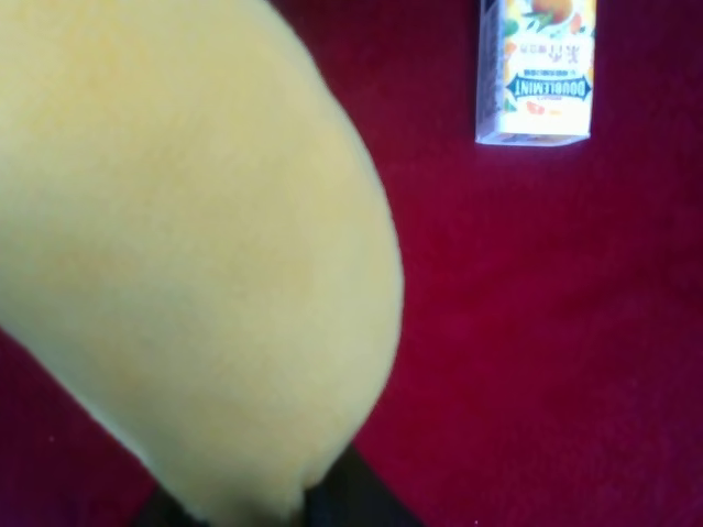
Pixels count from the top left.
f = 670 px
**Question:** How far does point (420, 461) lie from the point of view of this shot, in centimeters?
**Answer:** 31.4cm.

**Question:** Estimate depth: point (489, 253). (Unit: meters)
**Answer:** 0.308m.

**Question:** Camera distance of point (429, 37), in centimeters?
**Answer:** 30.2cm.

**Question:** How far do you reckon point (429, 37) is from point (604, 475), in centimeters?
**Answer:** 21.6cm.

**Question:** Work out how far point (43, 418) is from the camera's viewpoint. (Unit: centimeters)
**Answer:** 31.1cm.

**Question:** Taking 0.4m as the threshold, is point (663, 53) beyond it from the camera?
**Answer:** No.

